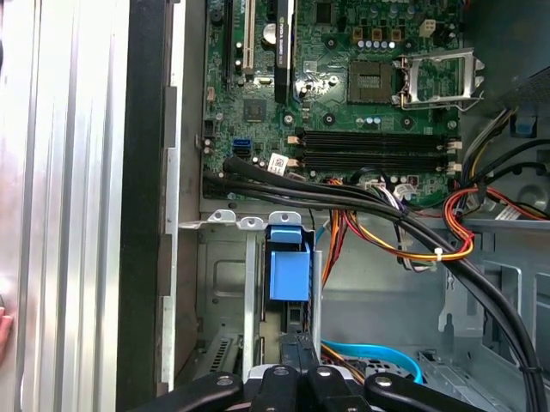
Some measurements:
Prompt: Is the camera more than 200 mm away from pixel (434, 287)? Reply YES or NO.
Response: YES

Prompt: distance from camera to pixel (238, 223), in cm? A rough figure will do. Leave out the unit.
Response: 19

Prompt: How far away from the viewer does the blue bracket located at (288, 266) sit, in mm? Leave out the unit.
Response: 185

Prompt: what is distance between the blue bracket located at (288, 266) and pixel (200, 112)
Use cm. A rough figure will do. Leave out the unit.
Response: 20

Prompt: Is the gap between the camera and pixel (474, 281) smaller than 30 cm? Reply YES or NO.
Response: YES

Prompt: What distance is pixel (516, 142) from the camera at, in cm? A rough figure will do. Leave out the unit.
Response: 34

